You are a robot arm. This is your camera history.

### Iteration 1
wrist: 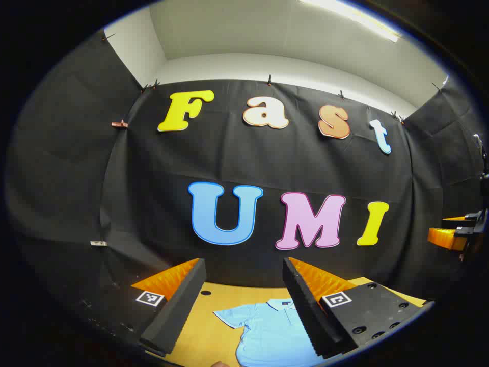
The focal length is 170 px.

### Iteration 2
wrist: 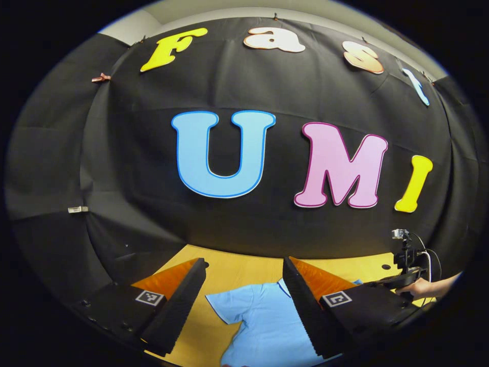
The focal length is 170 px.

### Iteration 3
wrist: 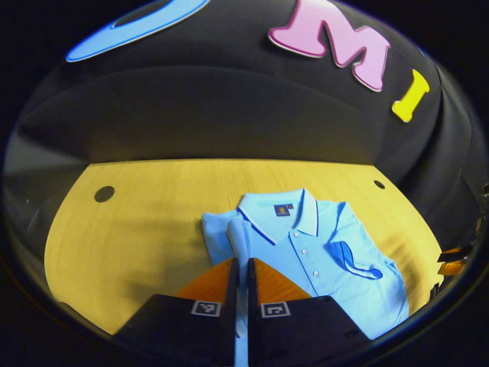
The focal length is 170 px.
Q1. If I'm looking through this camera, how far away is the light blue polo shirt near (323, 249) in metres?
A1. The light blue polo shirt near (323, 249) appears at a camera distance of 0.232 m.

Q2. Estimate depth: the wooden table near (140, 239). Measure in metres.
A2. In this image, the depth of the wooden table near (140, 239) is roughly 0.212 m.

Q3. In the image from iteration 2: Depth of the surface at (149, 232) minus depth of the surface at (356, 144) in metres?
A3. How much farther the surface at (149, 232) is than the surface at (356, 144) from the camera: 0.166 m.

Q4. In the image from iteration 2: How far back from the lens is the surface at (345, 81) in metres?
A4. From where the picture was taken, the surface at (345, 81) is about 0.375 m away.

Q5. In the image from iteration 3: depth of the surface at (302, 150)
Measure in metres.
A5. The camera is separated from the surface at (302, 150) by 0.440 m.

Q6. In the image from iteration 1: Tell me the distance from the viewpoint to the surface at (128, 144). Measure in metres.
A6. The distance from the camera to the surface at (128, 144) is 0.729 m.

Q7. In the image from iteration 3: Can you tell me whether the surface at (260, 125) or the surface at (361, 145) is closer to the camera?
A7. The surface at (260, 125) and the surface at (361, 145) differ in depth, and the closer of them is the surface at (260, 125).

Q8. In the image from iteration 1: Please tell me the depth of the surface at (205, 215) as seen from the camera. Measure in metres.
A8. From where the picture was taken, the surface at (205, 215) is about 0.701 m away.

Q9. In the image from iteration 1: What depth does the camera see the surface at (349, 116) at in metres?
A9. The photo places the surface at (349, 116) at a depth of 0.759 m.

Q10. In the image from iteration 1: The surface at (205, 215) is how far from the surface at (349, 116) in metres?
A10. Taking depth into account, the surface at (349, 116) and the surface at (205, 215) are 1.020 m apart.

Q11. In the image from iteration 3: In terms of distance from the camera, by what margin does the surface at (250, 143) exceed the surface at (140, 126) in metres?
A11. The camera's distance to the surface at (250, 143) is greater than its distance to the surface at (140, 126) by 0.104 m.

